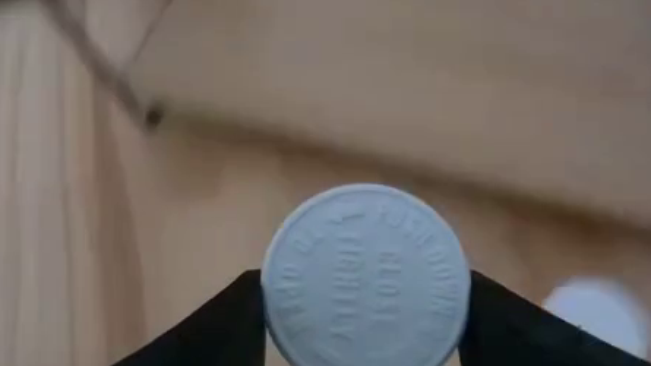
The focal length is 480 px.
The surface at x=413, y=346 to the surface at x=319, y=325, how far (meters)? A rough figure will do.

0.02 m

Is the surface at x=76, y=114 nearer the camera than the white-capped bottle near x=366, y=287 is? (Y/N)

N

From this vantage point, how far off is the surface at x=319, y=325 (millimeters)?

95 mm

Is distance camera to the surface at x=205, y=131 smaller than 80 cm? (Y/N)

Y

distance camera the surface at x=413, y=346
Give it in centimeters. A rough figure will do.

9 cm

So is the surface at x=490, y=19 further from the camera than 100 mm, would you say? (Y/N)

Y

